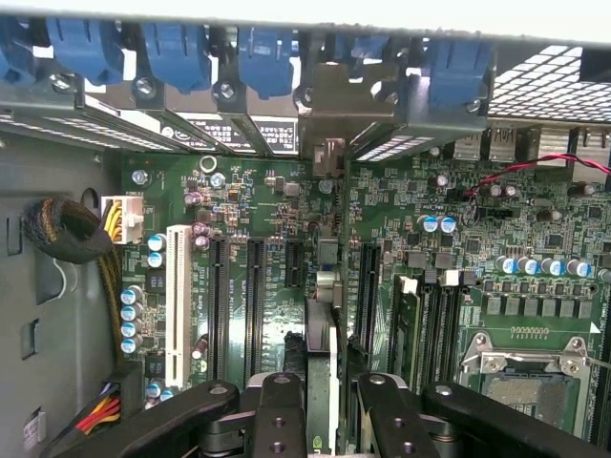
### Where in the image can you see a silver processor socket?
(521, 368)

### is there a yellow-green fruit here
No

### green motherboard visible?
Yes

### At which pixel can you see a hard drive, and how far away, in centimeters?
Not visible

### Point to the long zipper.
No long zipper in this image

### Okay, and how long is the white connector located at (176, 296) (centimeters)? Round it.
9

